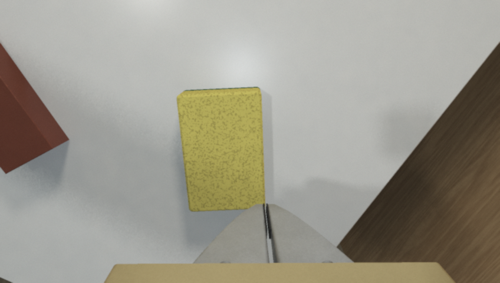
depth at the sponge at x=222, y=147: 270 mm
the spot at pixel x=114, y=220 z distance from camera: 323 mm
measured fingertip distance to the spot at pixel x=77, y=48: 219 mm
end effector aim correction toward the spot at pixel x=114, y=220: 143 mm left / 86 mm down
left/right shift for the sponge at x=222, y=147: 30 mm left
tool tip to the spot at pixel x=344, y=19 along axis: 132 mm
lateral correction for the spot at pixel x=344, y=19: 72 mm right
